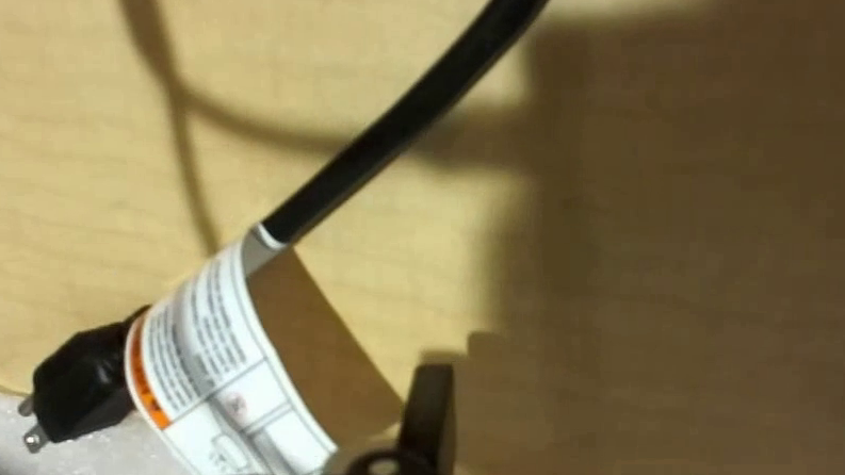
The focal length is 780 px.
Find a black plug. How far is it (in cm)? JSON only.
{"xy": [80, 403], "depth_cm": 21.2}
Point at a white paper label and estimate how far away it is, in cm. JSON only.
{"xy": [213, 390], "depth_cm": 17.5}
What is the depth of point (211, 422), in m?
0.18
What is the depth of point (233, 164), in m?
0.18
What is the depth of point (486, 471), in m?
0.20
